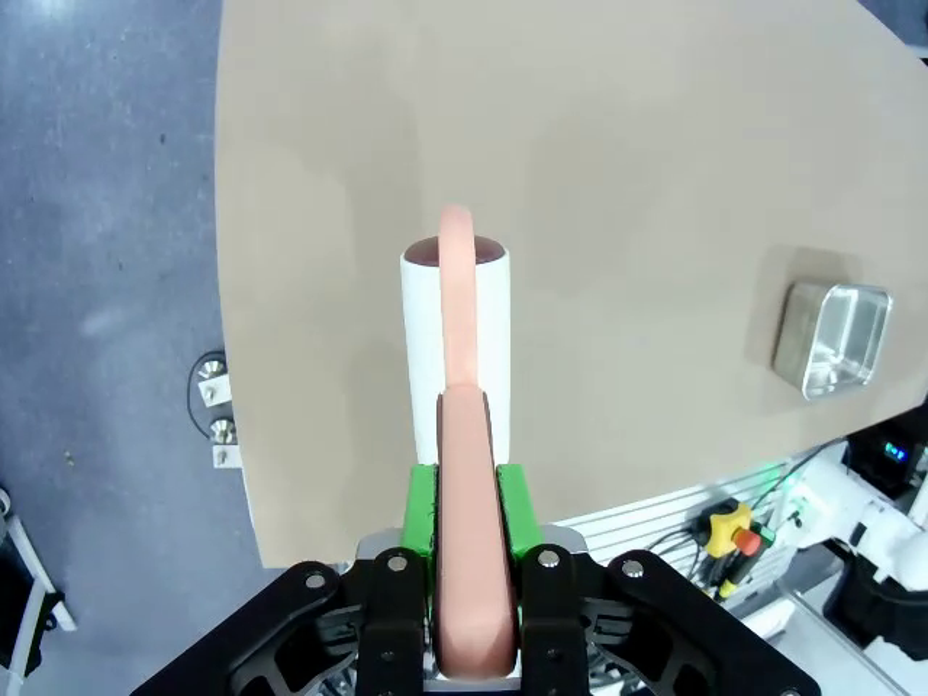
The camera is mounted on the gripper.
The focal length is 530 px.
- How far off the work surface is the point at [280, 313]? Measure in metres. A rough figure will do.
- about 0.00 m
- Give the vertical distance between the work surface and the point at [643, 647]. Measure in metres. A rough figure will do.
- about 0.28 m
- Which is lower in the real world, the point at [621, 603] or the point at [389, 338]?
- the point at [389, 338]
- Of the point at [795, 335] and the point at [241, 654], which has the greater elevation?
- the point at [241, 654]
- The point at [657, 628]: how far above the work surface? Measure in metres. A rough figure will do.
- about 0.28 m
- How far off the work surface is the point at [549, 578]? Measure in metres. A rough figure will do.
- about 0.26 m
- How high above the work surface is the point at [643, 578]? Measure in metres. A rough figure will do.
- about 0.27 m
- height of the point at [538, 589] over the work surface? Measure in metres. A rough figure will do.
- about 0.26 m
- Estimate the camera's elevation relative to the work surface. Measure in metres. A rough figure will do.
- about 0.33 m
